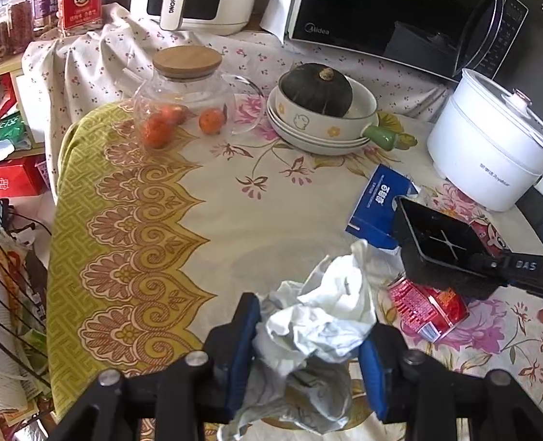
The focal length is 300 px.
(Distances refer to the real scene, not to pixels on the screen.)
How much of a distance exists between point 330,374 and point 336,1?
459 millimetres

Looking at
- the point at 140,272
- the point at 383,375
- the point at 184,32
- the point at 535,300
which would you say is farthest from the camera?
the point at 184,32

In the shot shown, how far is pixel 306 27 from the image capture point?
37.8 cm

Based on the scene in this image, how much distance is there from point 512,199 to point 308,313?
0.506 m

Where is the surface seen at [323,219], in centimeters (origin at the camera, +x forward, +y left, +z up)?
(34.4, -6.1, 0.1)

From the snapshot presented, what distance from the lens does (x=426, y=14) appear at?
14.11 inches

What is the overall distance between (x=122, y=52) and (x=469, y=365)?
657 mm

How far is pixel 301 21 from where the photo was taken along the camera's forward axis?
1.206ft

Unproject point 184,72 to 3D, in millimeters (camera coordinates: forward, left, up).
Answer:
(280, 96, 157)

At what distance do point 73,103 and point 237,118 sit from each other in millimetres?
311

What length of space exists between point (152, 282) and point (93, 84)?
38.6 cm

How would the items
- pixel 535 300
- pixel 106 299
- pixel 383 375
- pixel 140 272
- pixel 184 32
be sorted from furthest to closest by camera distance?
pixel 184 32 > pixel 535 300 > pixel 140 272 > pixel 106 299 > pixel 383 375

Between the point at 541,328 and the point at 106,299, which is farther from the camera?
the point at 541,328

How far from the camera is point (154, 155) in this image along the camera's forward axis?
36.0 cm

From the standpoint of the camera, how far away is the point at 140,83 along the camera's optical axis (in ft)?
1.402

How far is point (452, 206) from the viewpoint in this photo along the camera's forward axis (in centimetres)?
40.9

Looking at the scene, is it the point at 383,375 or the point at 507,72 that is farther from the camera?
the point at 507,72

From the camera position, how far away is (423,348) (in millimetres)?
255

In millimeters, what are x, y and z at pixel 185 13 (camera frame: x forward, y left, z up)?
(393, 153, 342)

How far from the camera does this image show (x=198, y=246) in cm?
29.2

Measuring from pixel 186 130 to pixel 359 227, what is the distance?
10.67 inches

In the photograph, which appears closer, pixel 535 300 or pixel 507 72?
pixel 535 300

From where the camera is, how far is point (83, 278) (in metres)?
0.244
